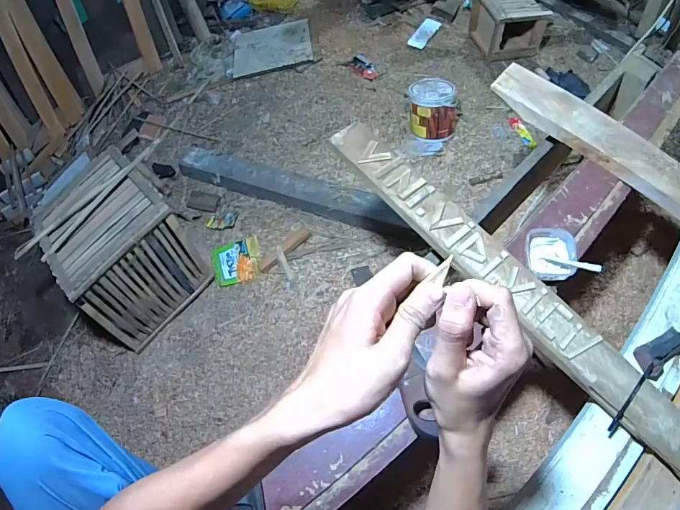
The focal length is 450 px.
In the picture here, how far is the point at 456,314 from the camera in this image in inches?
10.81

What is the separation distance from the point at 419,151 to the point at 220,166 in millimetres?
762

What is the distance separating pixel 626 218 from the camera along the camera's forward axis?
52.74 inches

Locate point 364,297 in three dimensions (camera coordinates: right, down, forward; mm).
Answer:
(15, 27, 280)

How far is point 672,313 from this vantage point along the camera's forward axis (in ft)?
2.194

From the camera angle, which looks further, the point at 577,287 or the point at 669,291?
the point at 577,287

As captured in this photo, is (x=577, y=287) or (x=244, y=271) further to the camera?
(x=244, y=271)

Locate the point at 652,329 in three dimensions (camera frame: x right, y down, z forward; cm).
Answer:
(56.7, 15.4, 66.4)

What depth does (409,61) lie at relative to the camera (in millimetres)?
1932

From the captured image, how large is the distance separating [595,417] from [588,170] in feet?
1.704

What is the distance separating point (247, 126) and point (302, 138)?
0.275 m

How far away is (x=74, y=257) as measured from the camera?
113.7cm

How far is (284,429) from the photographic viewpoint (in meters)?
0.264

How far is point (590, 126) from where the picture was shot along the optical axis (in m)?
0.822

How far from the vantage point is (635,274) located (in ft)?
3.709

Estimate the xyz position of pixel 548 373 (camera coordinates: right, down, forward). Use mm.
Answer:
(535, 323, 1046)

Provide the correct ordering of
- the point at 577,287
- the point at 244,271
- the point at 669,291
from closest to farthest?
the point at 669,291 < the point at 577,287 < the point at 244,271

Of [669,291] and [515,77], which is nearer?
[669,291]

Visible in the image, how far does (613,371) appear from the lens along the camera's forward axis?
60.8cm

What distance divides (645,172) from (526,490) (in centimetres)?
68.4

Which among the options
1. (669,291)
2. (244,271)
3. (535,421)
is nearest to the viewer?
(669,291)

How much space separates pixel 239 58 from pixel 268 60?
0.171 metres

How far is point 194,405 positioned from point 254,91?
1.371 metres
